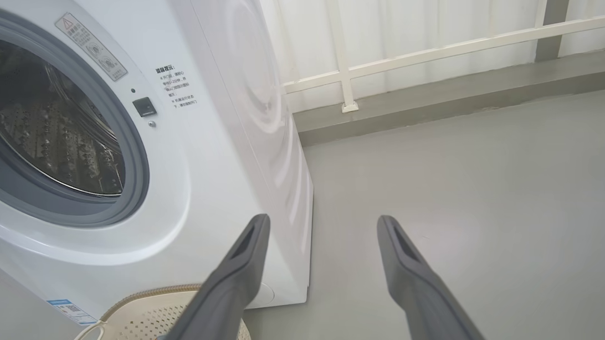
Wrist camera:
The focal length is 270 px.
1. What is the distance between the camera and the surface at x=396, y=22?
Roughly 44.6 in
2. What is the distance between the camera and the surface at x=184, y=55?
Roughly 12.2 in
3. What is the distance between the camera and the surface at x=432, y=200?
Roughly 29.1 in
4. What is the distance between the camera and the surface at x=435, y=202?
Roughly 28.7 in
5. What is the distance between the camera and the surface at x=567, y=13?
Roughly 39.9 in
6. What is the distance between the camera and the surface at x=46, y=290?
Roughly 22.3 in
